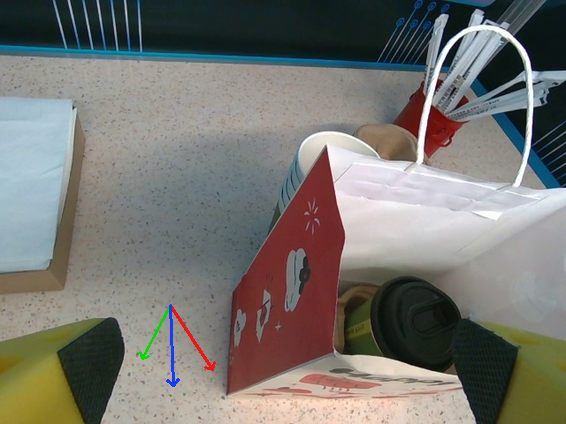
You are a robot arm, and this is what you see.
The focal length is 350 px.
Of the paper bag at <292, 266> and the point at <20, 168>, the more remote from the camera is the point at <20, 168>.
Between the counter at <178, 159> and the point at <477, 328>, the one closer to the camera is the point at <477, 328>.
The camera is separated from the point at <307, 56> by 27.7 in.
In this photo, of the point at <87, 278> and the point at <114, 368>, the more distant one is the point at <87, 278>.
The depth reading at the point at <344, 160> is 7.7 in.
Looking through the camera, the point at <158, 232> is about 16.4 in away.
